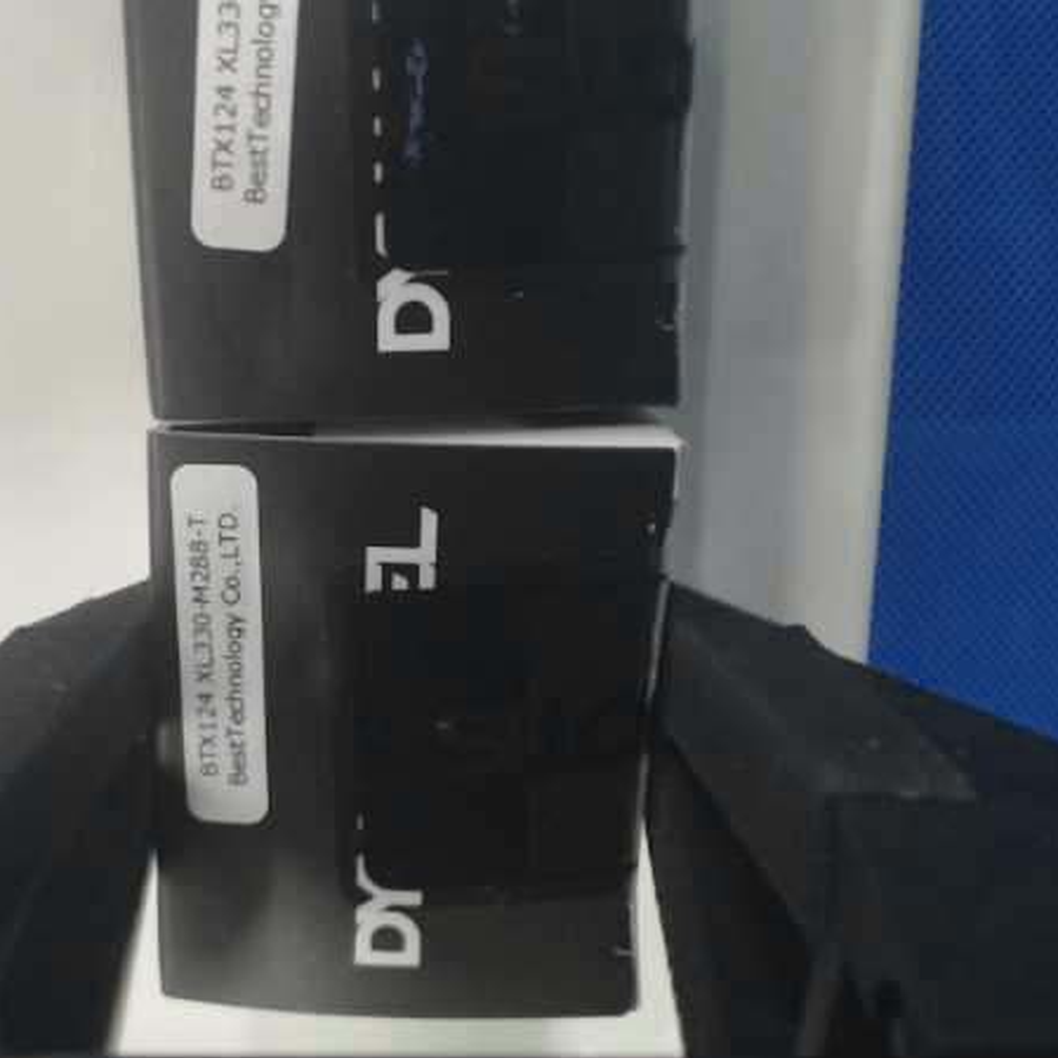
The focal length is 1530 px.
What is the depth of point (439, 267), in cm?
15.3
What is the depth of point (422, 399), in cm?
14.7
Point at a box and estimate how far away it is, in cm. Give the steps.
Location: (413, 201)
Opposite edges: (140, 210), (682, 210)
Size in pixels = 682 - 140 = 542 px
Real size: about 4.9 cm
Distance = focal length * real size / size in pixels = 1530 * 4.9 / 542 = 13.8 cm
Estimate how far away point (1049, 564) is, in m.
0.209
